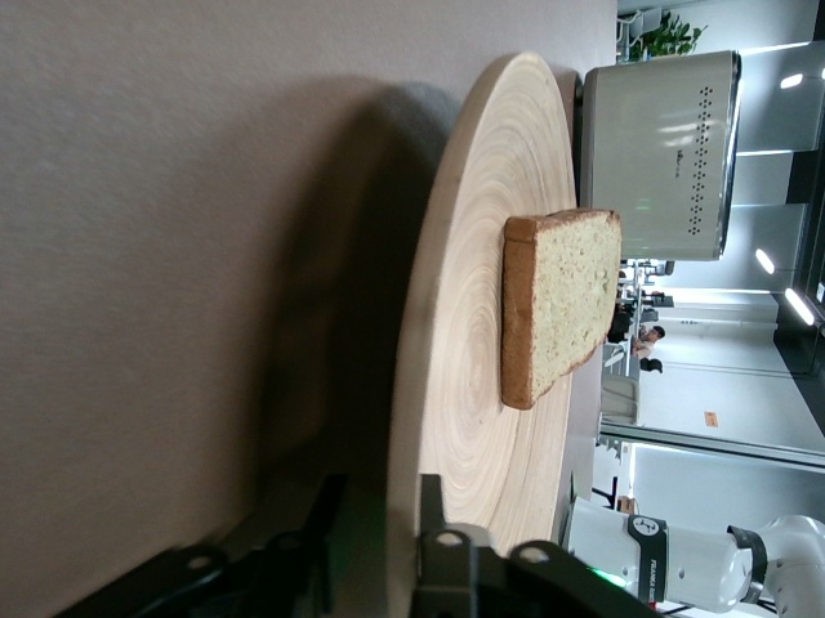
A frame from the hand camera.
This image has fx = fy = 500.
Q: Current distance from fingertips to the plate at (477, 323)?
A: 0.100 meters.
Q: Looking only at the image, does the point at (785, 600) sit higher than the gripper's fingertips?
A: No.
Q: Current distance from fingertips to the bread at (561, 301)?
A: 0.172 meters.
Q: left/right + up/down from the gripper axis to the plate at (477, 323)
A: 0.039 meters to the right and 0.051 meters up.
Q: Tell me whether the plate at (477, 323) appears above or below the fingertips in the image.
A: Above.
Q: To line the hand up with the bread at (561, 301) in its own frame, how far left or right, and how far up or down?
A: 0.094 meters to the right and 0.058 meters up.
